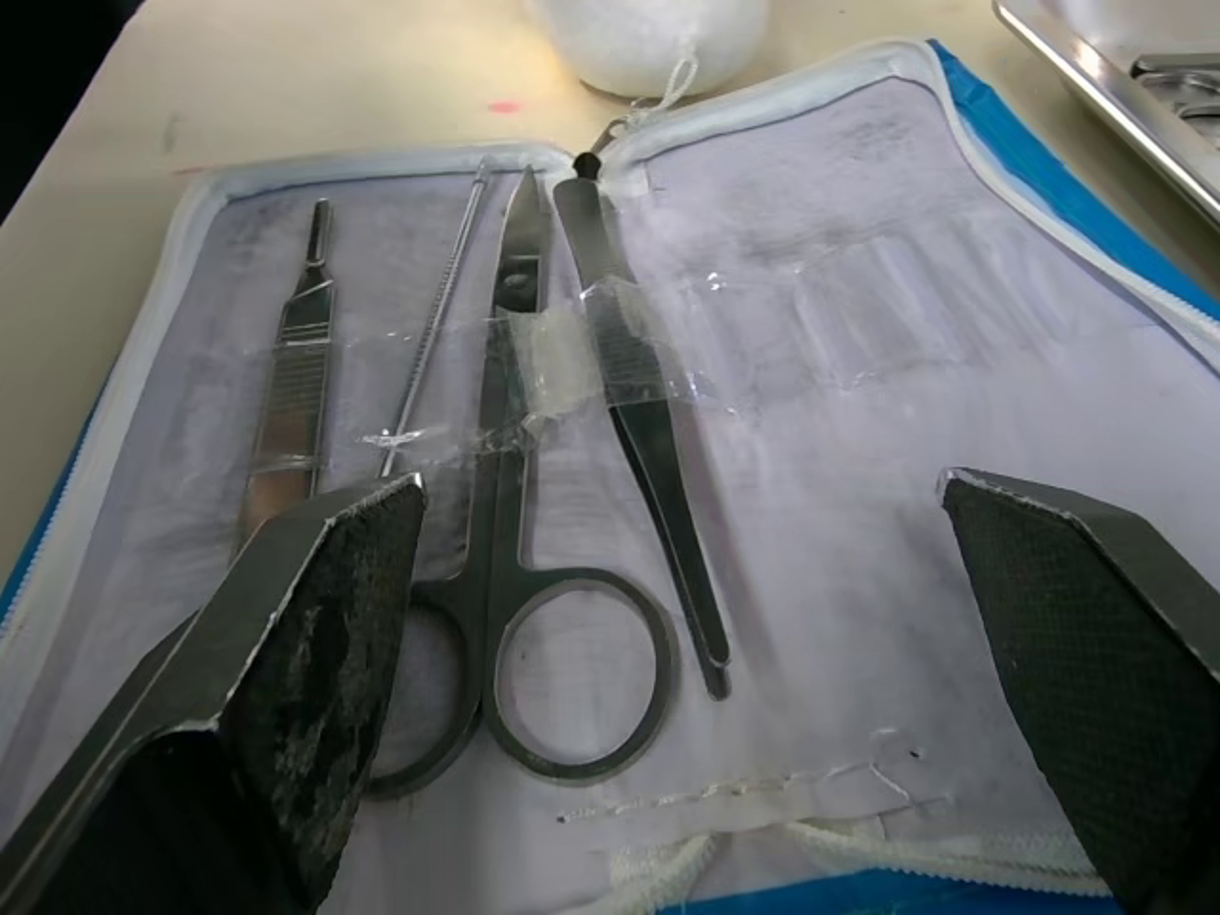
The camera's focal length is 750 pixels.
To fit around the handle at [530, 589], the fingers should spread 2.2 cm.
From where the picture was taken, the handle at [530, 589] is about 9.5 cm away.
